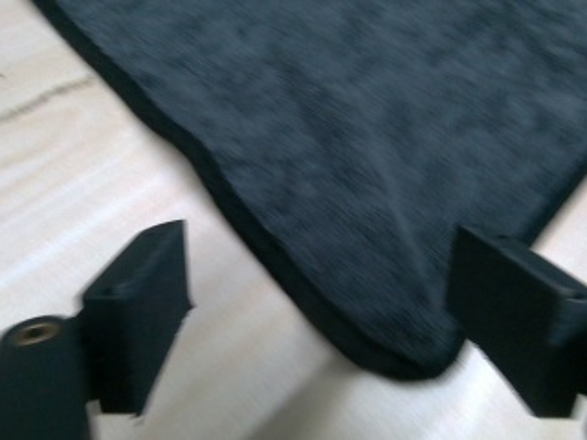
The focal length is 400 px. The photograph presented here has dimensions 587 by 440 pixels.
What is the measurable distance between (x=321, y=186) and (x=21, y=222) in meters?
0.116

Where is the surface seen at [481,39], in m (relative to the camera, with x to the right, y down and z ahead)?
(0.107, -0.103, 0.227)

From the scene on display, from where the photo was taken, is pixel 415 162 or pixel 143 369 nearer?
pixel 143 369

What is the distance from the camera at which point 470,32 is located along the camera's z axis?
0.229m

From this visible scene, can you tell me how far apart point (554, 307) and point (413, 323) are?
81mm

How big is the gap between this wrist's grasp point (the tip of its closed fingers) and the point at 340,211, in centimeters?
5.3

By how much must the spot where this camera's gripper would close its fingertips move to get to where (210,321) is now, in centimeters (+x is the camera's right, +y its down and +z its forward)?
(-3.6, 2.8, 2.3)

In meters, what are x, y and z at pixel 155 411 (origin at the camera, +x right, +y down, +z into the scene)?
(-0.043, 0.060, 0.122)

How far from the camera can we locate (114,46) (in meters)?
0.189

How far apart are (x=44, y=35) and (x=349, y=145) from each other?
0.154 meters

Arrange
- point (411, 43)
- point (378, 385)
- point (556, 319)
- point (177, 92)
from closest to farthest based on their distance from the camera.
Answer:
point (556, 319)
point (378, 385)
point (177, 92)
point (411, 43)

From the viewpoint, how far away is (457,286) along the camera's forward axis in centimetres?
9.6

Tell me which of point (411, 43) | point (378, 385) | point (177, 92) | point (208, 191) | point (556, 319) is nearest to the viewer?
point (556, 319)

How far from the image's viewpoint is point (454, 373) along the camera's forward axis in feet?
0.459

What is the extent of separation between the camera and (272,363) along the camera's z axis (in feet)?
0.438

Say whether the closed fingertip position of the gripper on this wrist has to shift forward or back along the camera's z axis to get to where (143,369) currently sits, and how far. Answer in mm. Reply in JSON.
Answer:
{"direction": "back", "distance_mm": 43}

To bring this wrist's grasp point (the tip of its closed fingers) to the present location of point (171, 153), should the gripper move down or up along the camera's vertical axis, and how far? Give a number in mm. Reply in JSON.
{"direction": "up", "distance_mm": 36}

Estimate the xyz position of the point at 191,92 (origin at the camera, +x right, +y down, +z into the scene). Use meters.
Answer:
(-0.047, -0.059, 0.182)

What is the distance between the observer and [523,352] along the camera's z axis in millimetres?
75

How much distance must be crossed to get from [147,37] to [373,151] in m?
0.124

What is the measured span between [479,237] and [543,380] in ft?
0.099

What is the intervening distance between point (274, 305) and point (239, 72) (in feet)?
0.375

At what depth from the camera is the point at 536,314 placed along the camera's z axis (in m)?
0.072

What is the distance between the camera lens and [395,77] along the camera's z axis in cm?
20.4

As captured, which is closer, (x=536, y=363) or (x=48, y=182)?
(x=536, y=363)

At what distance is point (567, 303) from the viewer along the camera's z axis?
0.219ft

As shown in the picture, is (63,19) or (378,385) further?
(63,19)
